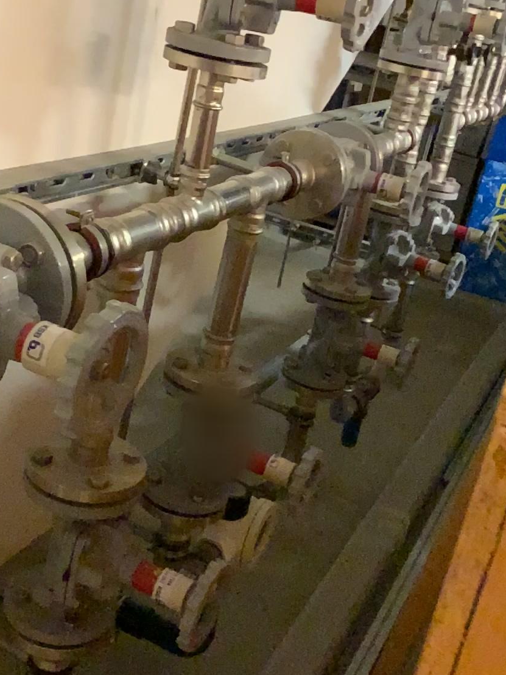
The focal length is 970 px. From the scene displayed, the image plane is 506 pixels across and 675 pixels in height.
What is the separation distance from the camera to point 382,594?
2513 millimetres

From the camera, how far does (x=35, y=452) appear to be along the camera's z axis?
144cm

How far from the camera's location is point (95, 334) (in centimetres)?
85

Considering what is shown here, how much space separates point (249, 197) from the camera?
1.50 meters

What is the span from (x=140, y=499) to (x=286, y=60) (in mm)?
1019

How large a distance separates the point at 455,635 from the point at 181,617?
52.9 inches

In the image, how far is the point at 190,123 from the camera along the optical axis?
1.54m

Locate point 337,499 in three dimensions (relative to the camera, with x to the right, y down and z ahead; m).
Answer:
(0.26, 0.51, 3.08)

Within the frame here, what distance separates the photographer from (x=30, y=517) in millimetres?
1604

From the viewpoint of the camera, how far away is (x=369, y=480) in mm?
3139

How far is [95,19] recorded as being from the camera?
1327mm

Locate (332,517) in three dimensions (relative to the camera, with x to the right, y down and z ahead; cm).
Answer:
(24, 55, 299)

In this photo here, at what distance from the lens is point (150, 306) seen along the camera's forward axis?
1.69 m

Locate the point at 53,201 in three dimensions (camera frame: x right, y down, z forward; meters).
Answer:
(-0.24, -0.17, 1.18)

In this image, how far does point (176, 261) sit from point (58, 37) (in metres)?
0.67
